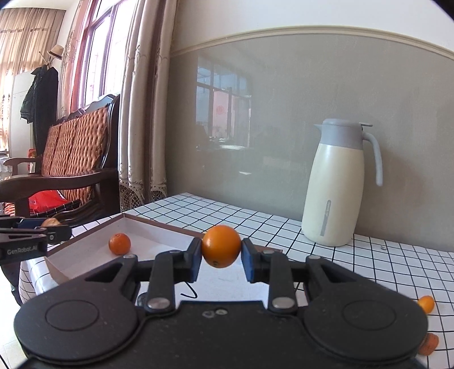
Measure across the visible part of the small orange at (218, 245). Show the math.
Real size: about 2.5 cm
Edges: (203, 237), (237, 255)
Apparent size = sqrt((237 - 203)^2 + (255 - 237)^2) = 38 px
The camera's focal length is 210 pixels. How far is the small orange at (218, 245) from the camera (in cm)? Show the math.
Distance from the camera = focal length * real size / apparent size = 210 * 2.5 / 38 = 13.8 cm
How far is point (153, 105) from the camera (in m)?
0.675
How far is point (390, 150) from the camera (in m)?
0.398
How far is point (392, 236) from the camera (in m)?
0.422
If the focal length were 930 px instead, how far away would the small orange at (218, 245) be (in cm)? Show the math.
Distance from the camera = focal length * real size / apparent size = 930 * 2.5 / 38 = 61.2 cm
